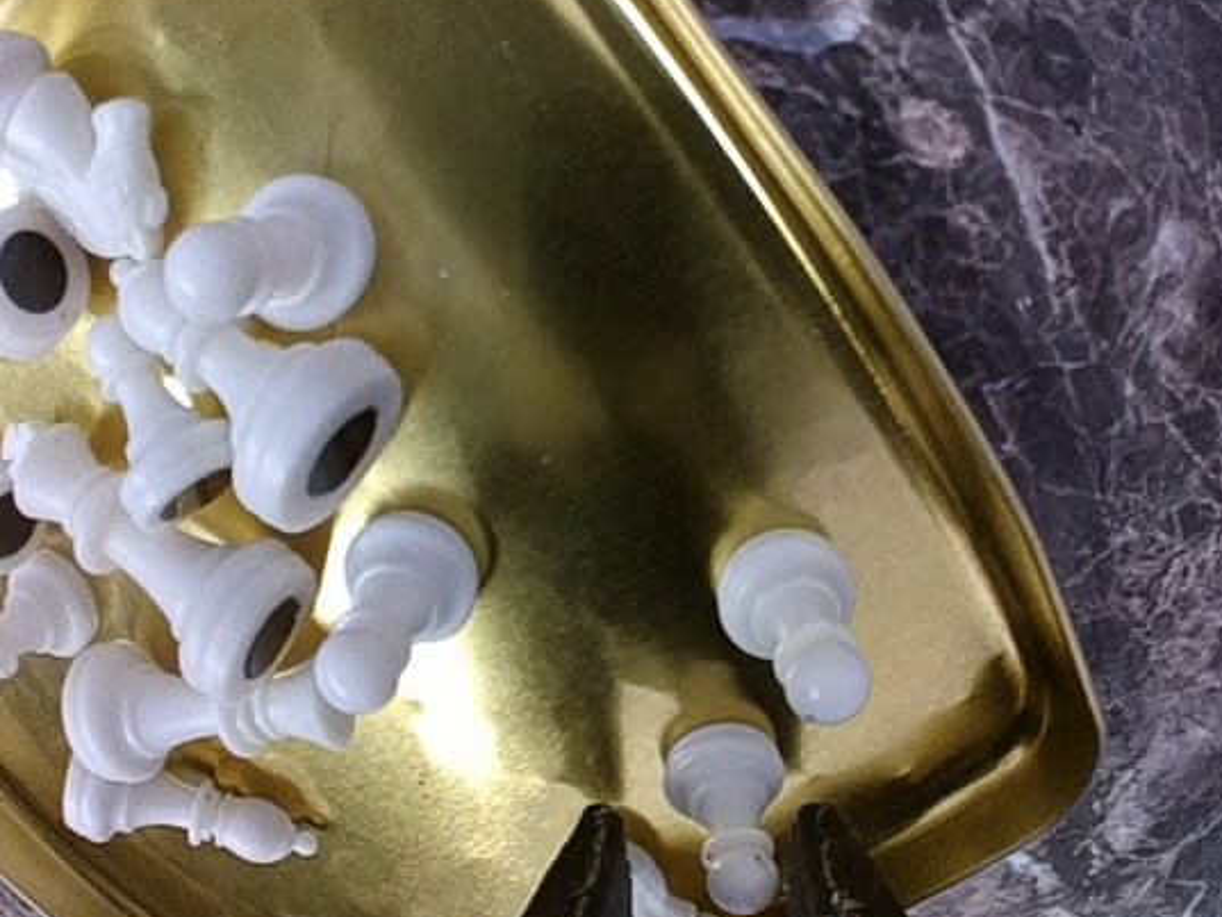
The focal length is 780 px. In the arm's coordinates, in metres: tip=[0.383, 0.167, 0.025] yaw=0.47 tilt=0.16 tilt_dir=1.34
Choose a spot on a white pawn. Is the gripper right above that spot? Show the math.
White pawn: pixel (786, 588)
Spot straight below the gripper: (704, 799)
Error right in the image ≈ 0.008 m
Error up in the image ≈ 0.038 m
Image right, in the arm's axes = (cos(yaw), sin(yaw)) = (cos(0.47), sin(0.47)) = (0.892, 0.453)
Image up, in the arm's axes = (-sin(yaw), cos(yaw)) = (-0.453, 0.892)
Move = error right × image right + error up × image up = 0.008 × (0.892, 0.453) + 0.038 × (-0.453, 0.892) = (-0.010, 0.038) m
Goal = tip + move = (0.383, 0.167) + (-0.010, 0.038) = (0.373, 0.205) m
Length of the move = √((-0.010)² + 0.038²) = 0.039 m
Lined up (within 0.02 m)? 0.039 ≥ 0.02, so no
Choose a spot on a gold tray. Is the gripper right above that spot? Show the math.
Gold tray: pixel (661, 360)
Spot straight below the gripper: (704, 799)
Error right in the image ≈ -0.004 m
Error up in the image ≈ 0.061 m
Image right, in the arm's axes = (cos(yaw), sin(yaw)) = (cos(0.47), sin(0.47)) = (0.892, 0.453)
Image up, in the arm's axes = (-sin(yaw), cos(yaw)) = (-0.453, 0.892)
Move = error right × image right + error up × image up = -0.004 × (0.892, 0.453) + 0.061 × (-0.453, 0.892) = (-0.031, 0.053) m
Goal = tip + move = (0.383, 0.167) + (-0.031, 0.053) = (0.352, 0.220) m
Length of the move = √((-0.031)² + 0.053²) = 0.061 m
Lined up (within 0.02 m)? 0.061 ≥ 0.02, so no
